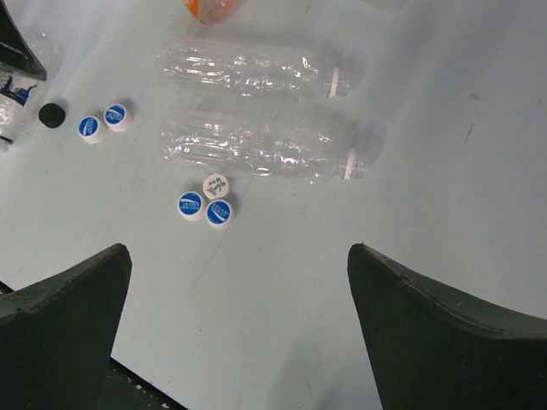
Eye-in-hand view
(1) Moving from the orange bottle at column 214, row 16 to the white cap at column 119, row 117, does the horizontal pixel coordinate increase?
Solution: no
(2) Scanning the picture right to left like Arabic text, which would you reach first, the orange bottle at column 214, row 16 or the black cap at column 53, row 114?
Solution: the orange bottle
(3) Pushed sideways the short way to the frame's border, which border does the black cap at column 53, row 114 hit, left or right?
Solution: left
